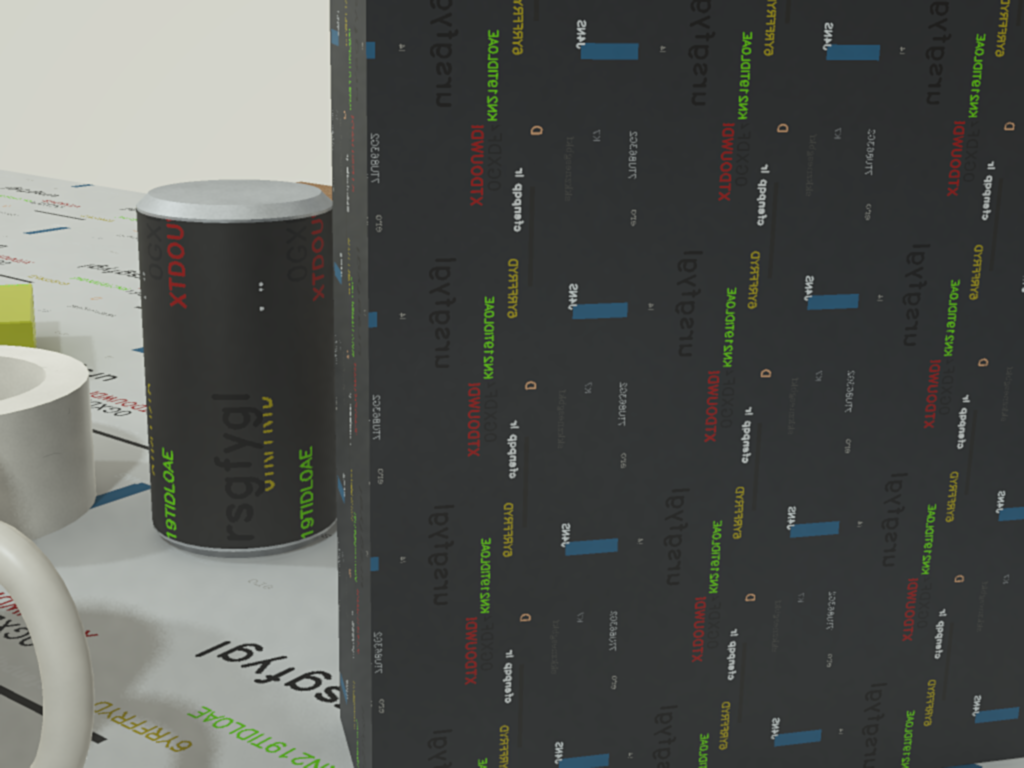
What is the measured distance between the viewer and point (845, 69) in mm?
322

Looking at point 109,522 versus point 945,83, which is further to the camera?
point 109,522

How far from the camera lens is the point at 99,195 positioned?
126.0 centimetres

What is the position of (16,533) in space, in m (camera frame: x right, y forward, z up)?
(-0.098, 0.292, -0.030)

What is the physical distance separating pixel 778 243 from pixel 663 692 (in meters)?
0.11

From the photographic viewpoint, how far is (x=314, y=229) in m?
0.49

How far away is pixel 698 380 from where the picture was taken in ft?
1.09

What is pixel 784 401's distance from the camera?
0.34 m

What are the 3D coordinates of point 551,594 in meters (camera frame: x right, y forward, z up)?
(0.009, 0.340, -0.049)

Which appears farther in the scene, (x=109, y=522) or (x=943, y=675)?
(x=109, y=522)

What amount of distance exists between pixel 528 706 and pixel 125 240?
2.600 ft

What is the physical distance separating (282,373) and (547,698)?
0.18 meters

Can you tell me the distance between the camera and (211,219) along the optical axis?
0.47 metres

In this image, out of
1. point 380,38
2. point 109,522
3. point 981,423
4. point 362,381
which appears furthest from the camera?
point 109,522

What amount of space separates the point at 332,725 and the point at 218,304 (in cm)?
15.0

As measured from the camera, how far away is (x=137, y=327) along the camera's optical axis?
2.679 feet

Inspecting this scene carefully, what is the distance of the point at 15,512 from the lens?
51.1 cm

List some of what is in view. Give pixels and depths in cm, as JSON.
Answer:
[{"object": "can", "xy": [239, 364], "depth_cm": 48.3}]
